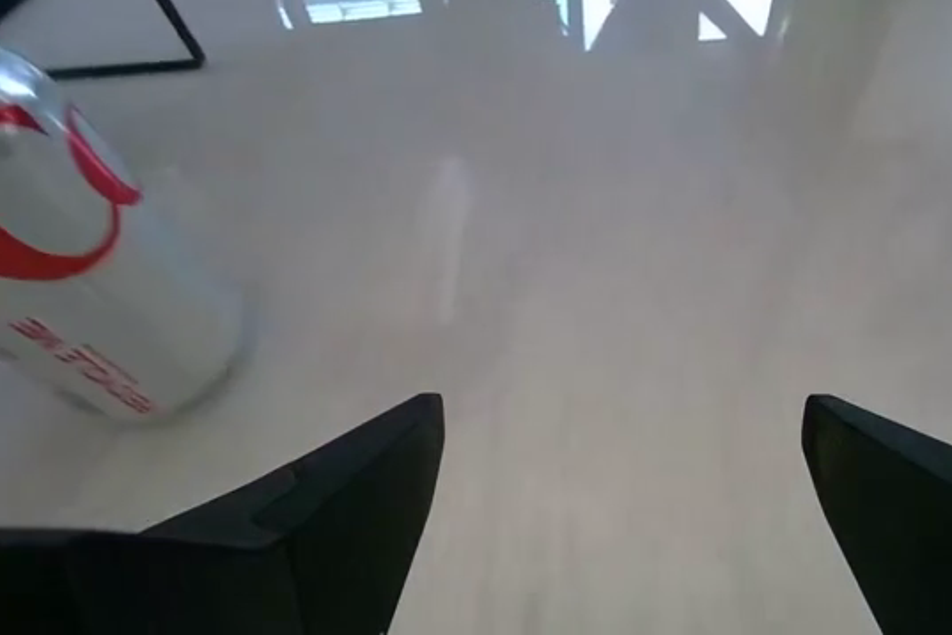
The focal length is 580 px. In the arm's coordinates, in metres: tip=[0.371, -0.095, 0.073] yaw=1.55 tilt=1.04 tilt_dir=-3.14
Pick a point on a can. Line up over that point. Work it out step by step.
Can: at (107, 314)
Going straight down, the gripper lands at: (599, 553)
Gap right in the picture: about -0.139 m
Gap up in the picture: about 0.051 m
Picture right, in the arm's axes = (cos(yaw), sin(yaw)) = (cos(1.55), sin(1.55)) = (0.021, 1.000)
Picture up, in the arm's axes = (-sin(yaw), cos(yaw)) = (-1.000, 0.021)
Move = gap right * picture right + gap up * picture up = -0.139 * (0.021, 1.000) + 0.051 * (-1.000, 0.021) = (-0.054, -0.138) m
Goal = tip + move = (0.371, -0.095) + (-0.054, -0.138) = (0.317, -0.233) m
Distance to move = sqrt((-0.054)^2 + (-0.138)^2) = 0.148 m
Lined up before the move (within 0.02 m)? 0.148 >= 0.02, so no
